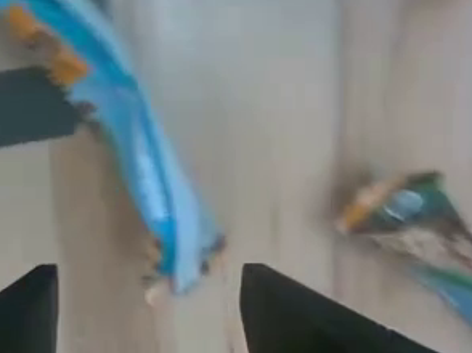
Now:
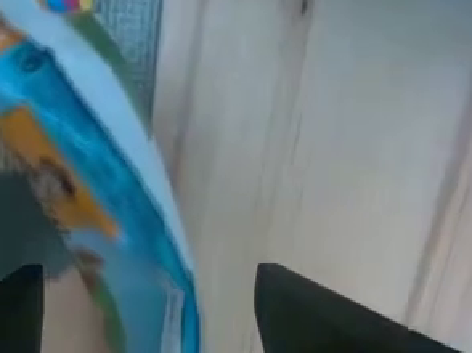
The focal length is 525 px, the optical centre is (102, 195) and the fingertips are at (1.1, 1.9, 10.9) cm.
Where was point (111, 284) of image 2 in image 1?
[105, 122]
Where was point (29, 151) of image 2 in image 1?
[26, 31]
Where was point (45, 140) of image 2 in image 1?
[33, 19]
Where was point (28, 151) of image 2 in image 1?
[26, 32]
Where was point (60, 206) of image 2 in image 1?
[50, 64]
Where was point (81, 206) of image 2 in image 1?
[61, 59]
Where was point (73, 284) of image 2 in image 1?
[82, 136]
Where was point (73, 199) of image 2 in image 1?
[56, 57]
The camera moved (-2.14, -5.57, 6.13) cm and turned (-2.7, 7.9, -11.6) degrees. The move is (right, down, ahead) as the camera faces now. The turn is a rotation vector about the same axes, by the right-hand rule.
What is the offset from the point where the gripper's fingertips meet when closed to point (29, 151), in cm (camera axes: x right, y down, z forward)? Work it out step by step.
Match in image 1: (26, 31)
Lens distortion: small
Corrected for the turn = (26, 31) rotated by (2.7, -7.9, 11.6) degrees = (-12, -21)
Disparity in y = -21 - 151 = -172 px
Pixels from centre = -21 - 195 = -216 px
Depth = (focal length * move down - pixels from centre * move ahead) / disparity = (525 * (-5.57) - (-216) * 6.13) / (-172) = (-2924.25 - (-1324.08)) / (-172) = -1600.17 / (-172) = 9.3 cm
Right of the camera = (x - centre x) * depth / focal length = (29 - 102) * 9.3 / 525 = -1.3 cm
Down from the camera = (y - centre y) * depth / focal length = (151 - 195) * 9.3 / 525 = -0.8 cm
Offset = (right, down, depth) - fingertips = (-1.3, -0.8, 9.3) - (1.1, 1.9, 10.9) = (-2.4, -2.7, -1.6) cm
Would closing now pinch that exact spot? no
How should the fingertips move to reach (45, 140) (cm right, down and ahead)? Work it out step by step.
Match in image 1: (33, 19)
Lens distortion: small
Corrected for the turn = (33, 19) rotated by (2.7, -7.9, 11.6) degrees = (-2, -32)
Disparity in y = -32 - 140 = -172 px
Pixels from centre = -32 - 195 = -227 px
Depth = (focal length * move down - pixels from centre * move ahead) / disparity = (525 * (-5.57) - (-227) * 6.13) / (-172) = (-2924.25 - (-1391.51)) / (-172) = -1532.74 / (-172) = 8.9 cm
Right of the camera = (x - centre x) * depth / focal length = (45 - 102) * 8.9 / 525 = -1.0 cm
Down from the camera = (y - centre y) * depth / focal length = (140 - 195) * 8.9 / 525 = -0.9 cm
Offset = (right, down, depth) - fingertips = (-1.0, -0.9, 8.9) - (1.1, 1.9, 10.9) = (-2.1, -2.8, -2.0) cm
Would closing now pinch that exact spot? no
